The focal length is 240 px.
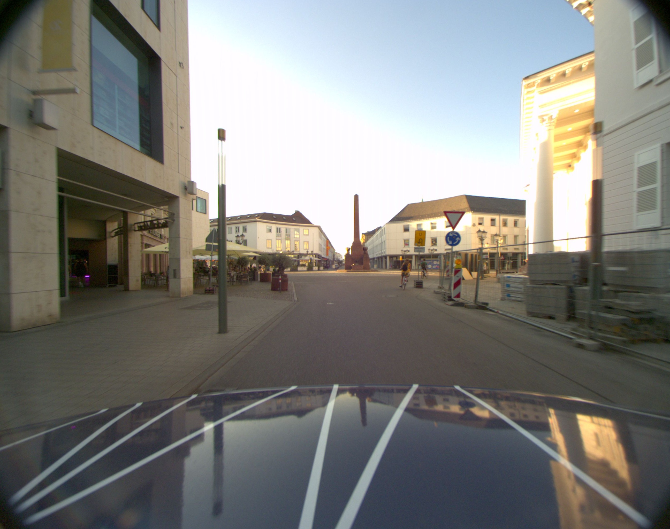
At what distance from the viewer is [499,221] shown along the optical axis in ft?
161

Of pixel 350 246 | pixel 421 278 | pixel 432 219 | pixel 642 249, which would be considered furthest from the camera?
pixel 432 219

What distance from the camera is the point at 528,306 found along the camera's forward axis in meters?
6.33

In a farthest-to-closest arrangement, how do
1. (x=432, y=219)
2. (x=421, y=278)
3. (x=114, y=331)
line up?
(x=432, y=219), (x=421, y=278), (x=114, y=331)

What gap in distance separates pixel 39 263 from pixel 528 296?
1197 cm

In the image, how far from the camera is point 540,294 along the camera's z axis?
241 inches

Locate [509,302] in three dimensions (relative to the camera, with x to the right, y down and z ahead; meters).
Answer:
(6.61, 1.36, 8.97)

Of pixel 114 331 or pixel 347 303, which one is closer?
pixel 114 331

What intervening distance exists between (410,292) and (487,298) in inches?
130

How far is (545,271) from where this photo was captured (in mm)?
6045

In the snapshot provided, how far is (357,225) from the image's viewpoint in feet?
115

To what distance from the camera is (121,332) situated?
5461 millimetres

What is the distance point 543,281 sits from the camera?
6.06m

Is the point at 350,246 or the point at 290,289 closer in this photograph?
the point at 290,289

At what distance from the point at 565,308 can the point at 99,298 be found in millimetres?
16480

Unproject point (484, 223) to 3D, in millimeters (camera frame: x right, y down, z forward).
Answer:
(30429, -9053, 48305)

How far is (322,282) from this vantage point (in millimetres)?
20042

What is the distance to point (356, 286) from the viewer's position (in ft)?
50.7

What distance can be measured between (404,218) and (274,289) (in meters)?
50.9

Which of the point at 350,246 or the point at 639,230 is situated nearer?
the point at 639,230

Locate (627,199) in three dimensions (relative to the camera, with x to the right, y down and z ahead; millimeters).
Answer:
(10707, -2477, 8650)

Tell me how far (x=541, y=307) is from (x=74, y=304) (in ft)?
49.3

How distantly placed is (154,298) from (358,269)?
85.6 feet
